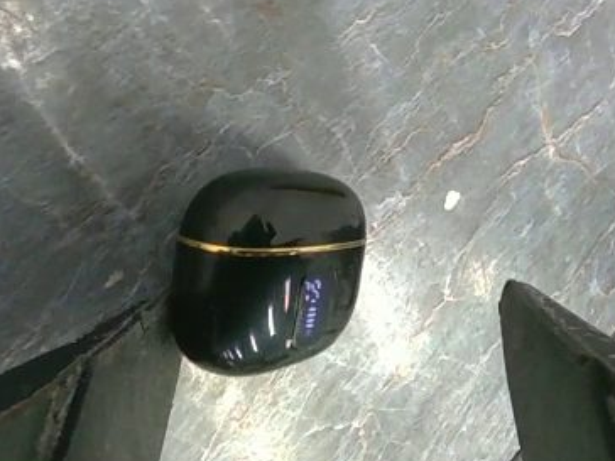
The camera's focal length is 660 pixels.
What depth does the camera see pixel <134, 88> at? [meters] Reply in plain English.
The camera is separated from pixel <134, 88> by 0.134 meters.

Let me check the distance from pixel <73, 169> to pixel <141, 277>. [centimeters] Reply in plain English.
A straight line from pixel <73, 169> to pixel <141, 277> would be 2.9 centimeters long.

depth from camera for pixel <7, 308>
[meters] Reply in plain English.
The camera is separated from pixel <7, 308> by 0.131 meters.

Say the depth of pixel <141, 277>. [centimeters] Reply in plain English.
From the viewpoint of this photo, pixel <141, 277> is 14.8 centimeters away.

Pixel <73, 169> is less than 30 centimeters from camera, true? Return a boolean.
True

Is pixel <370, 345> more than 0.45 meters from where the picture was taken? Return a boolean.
False

